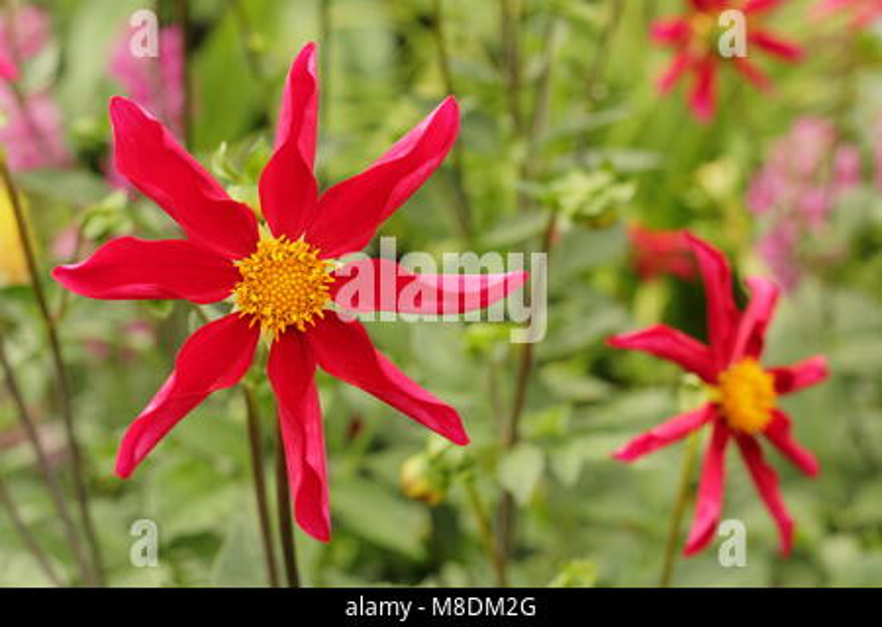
width across the red dahlia flower at 269,279 ... 9.2 centimeters
the red petal at 302,434 size along longest axis ... 4.0 centimeters
the yellow florets at 283,285 width, estimated ... 1.9 centimeters
farther item, the red dahlia flower at 269,279 vs the pink flower in background at 800,191 ... the pink flower in background
